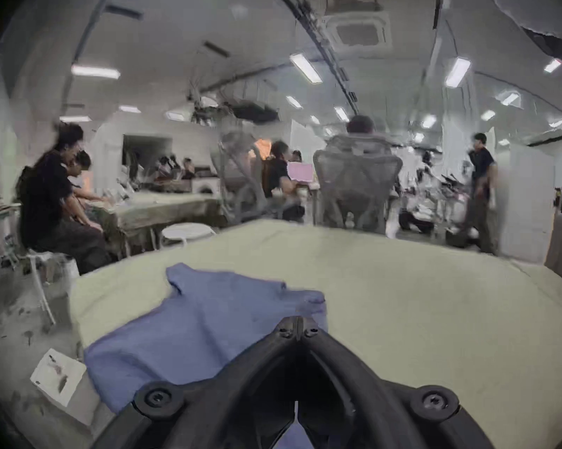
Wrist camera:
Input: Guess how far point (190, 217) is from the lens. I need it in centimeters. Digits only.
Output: 171.6
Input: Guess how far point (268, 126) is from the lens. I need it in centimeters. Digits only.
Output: 684.4
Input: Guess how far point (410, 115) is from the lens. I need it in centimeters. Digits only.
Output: 570.3
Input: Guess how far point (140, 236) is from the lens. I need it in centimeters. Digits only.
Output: 130.8
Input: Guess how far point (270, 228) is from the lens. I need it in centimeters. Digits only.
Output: 108.6
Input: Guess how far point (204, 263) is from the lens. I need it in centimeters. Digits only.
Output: 62.1
